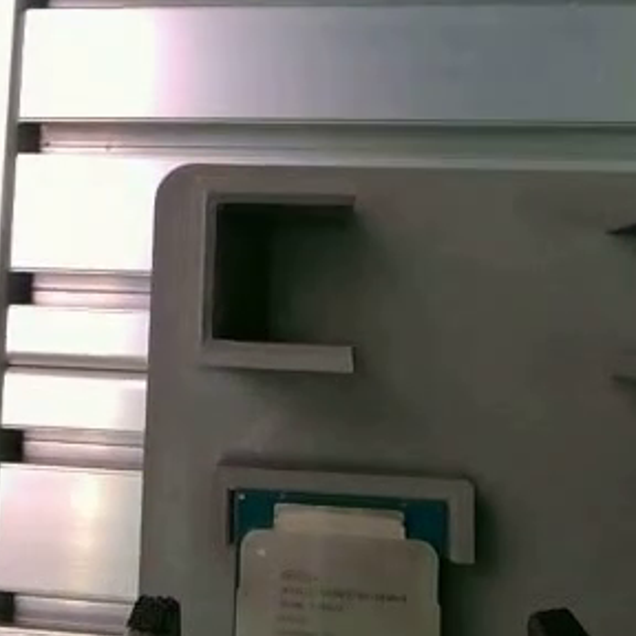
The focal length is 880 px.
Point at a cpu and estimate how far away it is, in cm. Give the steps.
Location: (336, 610)
Opposite edges: (235, 610), (440, 610)
Span in pixels = 440 - 235 = 205 px
Real span ≈ 4.6 cm
Depth = focal length × real span / span in pixels = 880 × 4.6 / 205 = 19.7 cm
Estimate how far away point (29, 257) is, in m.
0.219
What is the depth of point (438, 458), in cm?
20.8
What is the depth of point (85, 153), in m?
0.225
